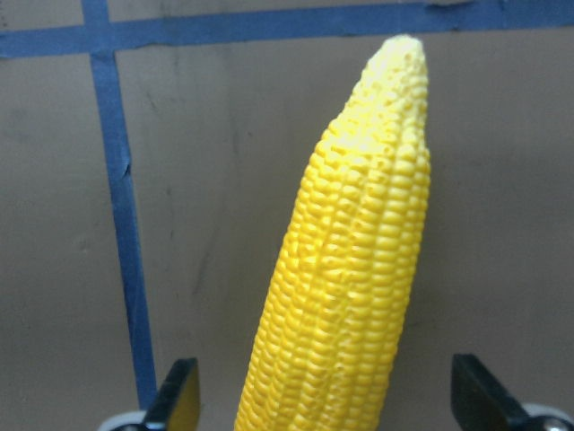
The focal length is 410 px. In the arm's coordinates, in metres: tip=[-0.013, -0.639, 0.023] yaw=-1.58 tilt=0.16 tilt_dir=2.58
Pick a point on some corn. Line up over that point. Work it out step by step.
Corn: at (327, 336)
Going straight down, the gripper lands at: (321, 366)
Error right in the image: about 0.003 m
Error up in the image: about 0.028 m
Image right, in the arm's axes = (cos(yaw), sin(yaw)) = (cos(-1.58), sin(-1.58)) = (-0.009, -1.000)
Image up, in the arm's axes = (-sin(yaw), cos(yaw)) = (1.000, -0.009)
Move = error right * image right + error up * image up = 0.003 * (-0.009, -1.000) + 0.028 * (1.000, -0.009) = (0.028, -0.003) m
New position = tip + move = (-0.013, -0.639) + (0.028, -0.003) = (0.015, -0.642) m
Distance to move = sqrt(0.028^2 + (-0.003)^2) = 0.028 m
Lined up to begin with (within 0.02 m)? 0.028 >= 0.02, so no
